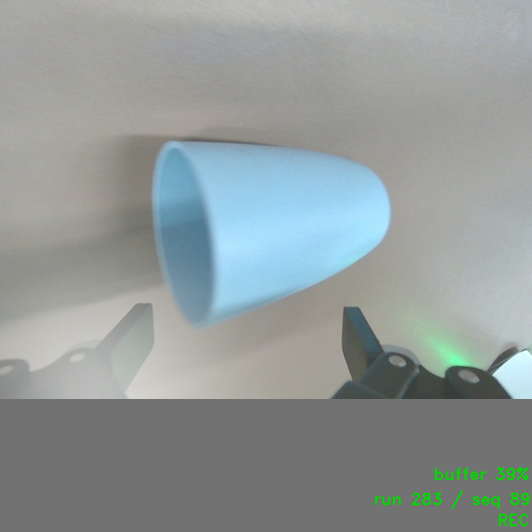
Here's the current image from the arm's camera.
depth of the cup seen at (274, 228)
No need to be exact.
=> From where the picture was taken, the cup seen at (274, 228) is about 11 cm away.
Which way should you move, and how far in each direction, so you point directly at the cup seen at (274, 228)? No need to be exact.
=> Relative to where the gripper currently aims, the cup seen at (274, 228) lies 1 cm right and 6 cm up.
